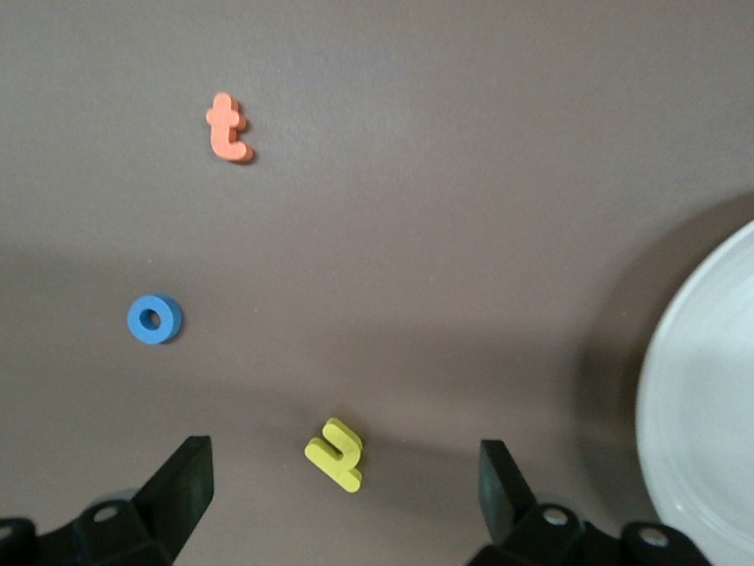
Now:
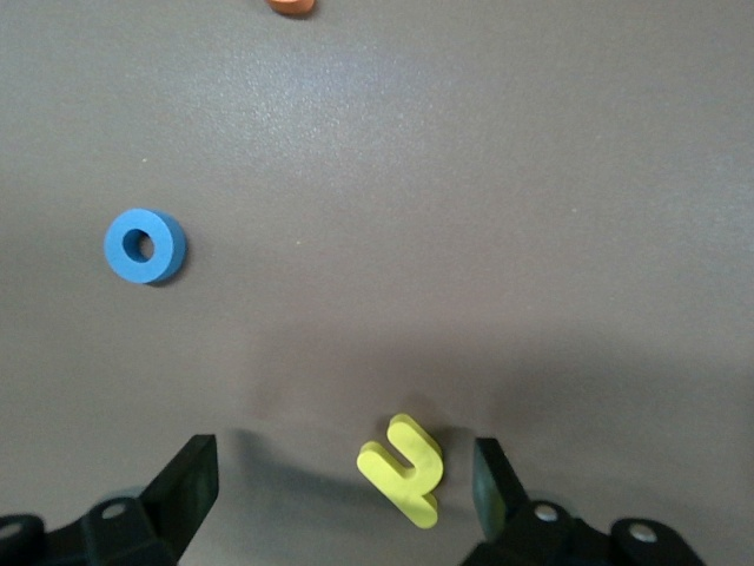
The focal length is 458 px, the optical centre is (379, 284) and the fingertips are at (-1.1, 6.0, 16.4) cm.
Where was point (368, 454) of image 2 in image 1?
[312, 446]
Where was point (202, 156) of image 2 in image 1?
[188, 257]
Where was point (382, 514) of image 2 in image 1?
[325, 485]
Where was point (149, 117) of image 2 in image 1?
[149, 233]
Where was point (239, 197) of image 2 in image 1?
[216, 283]
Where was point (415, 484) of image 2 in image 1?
[343, 463]
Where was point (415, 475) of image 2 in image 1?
[343, 458]
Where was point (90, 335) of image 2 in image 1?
[120, 379]
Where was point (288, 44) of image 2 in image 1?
[239, 182]
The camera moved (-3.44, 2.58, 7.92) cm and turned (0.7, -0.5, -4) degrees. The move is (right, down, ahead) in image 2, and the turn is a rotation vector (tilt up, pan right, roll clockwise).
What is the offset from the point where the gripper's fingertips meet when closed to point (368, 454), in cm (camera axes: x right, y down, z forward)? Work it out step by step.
In image 1: (312, 446)
Lens distortion: small
With the camera's turn undone = (312, 446) rotated by (-0.7, 0.5, 4) degrees = (304, 447)
Disparity in x = 304 - 368 = -64 px
Pixels from centre = 304 - 379 = -75 px
Depth = (focal length × move right - pixels from centre × move ahead) / disparity = (458 × (-3.44) - (-75) × 7.92) / (-64) = (-1575.52 - (-594)) / (-64) = -981.52 / (-64) = 15.3 cm
Right of the camera = (x - centre x) × depth / focal length = (368 - 379) × 15.3 / 458 = -0.4 cm
Down from the camera = (y - centre y) × depth / focal length = (454 - 284) × 15.3 / 458 = 5.7 cm
From the fingertips = (right, down, depth) - fingertips = (-0.4, 5.7, 15.3) - (-1.1, 6.0, 16.4) = (0.7, -0.3, -1.1) cm
Would the fingertips close on that exact spot? yes
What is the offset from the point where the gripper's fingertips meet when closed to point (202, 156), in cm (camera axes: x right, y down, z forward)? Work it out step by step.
In image 1: (188, 257)
Lens distortion: small
With the camera's turn undone = (188, 257) rotated by (-0.7, 0.5, 4) degrees = (195, 250)
Disparity in y = 250 - 156 = 94 px
Pixels from centre = 250 - 284 = -34 px
Depth = (focal length × move down - pixels from centre × move ahead) / disparity = (458 × 2.58 - (-34) × 7.92) / 94 = (1181.64 - (-269.28)) / 94 = 1450.92 / 94 = 15.4 cm
Right of the camera = (x - centre x) × depth / focal length = (202 - 379) × 15.4 / 458 = -6.0 cm
Down from the camera = (y - centre y) × depth / focal length = (156 - 284) × 15.4 / 458 = -4.3 cm
From the fingertips = (right, down, depth) - fingertips = (-6.0, -4.3, 15.4) - (-1.1, 6.0, 16.4) = (-4.9, -10.3, -1.0) cm
Would the fingertips close on that exact spot? no
